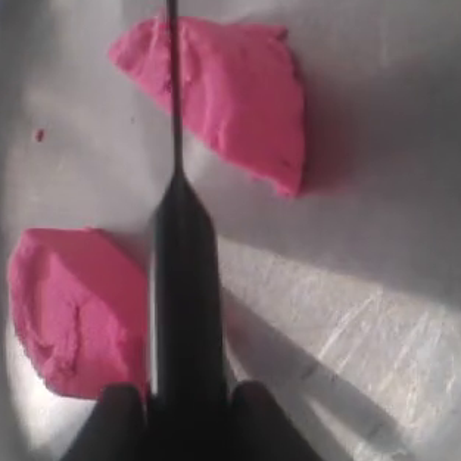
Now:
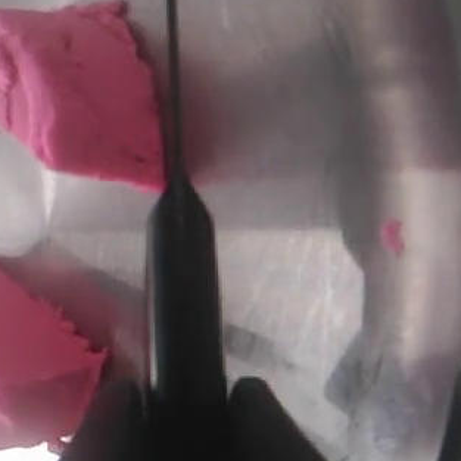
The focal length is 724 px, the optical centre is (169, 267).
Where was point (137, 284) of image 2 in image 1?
[259, 272]
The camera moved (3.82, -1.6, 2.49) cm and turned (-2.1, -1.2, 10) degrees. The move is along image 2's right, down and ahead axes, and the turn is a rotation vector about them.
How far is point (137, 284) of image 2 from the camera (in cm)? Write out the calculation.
Match in image 1: (259, 272)
Lens distortion: small
Corrected for the turn = (259, 272) rotated by (2.1, 1.2, -10) degrees = (272, 228)
Shift in x = 272 - 137 = 135 px
Pixels from centre = 272 - 169 = 103 px
Depth = (focal length * move right - pixels from centre * move ahead) / shift = (724 * 3.82 - 103 * 2.49) / 135 = (2765.68 - 256.47) / 135 = 2509.21 / 135 = 18.6 cm
